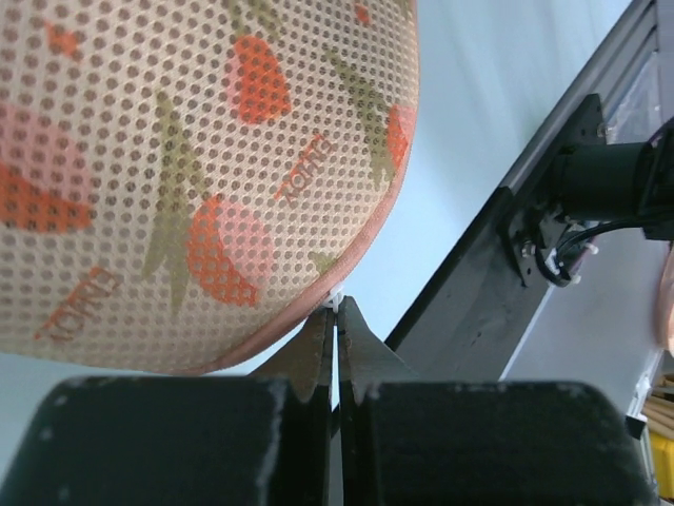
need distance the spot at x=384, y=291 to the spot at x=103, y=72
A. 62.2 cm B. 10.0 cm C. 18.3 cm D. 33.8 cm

C. 18.3 cm

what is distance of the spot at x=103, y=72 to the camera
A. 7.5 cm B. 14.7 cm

A. 7.5 cm

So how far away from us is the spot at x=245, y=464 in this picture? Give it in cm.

3.0 cm

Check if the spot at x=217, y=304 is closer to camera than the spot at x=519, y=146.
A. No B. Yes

B. Yes

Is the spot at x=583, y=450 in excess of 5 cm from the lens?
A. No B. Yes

A. No

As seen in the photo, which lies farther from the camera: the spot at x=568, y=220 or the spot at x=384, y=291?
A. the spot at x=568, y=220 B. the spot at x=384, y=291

A. the spot at x=568, y=220

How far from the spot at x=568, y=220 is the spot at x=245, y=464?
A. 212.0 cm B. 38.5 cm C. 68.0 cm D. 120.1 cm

B. 38.5 cm

